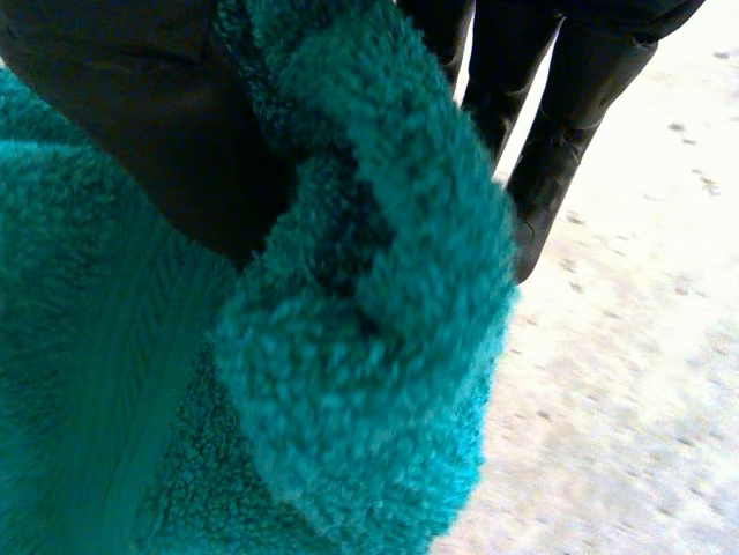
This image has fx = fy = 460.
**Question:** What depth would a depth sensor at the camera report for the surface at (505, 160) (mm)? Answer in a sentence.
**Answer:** It's about 522 mm away.

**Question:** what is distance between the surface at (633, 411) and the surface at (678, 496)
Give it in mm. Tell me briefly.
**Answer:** roughly 89 mm

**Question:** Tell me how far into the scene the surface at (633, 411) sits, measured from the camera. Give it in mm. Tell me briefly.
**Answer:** 464 mm from the camera.

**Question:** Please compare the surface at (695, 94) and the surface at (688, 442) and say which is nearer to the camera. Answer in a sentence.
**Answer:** I'd say the surface at (688, 442).

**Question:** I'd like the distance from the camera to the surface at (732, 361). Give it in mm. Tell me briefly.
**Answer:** Looks like 478 mm.

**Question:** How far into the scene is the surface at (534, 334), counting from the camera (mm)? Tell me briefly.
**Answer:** Close to 479 mm.

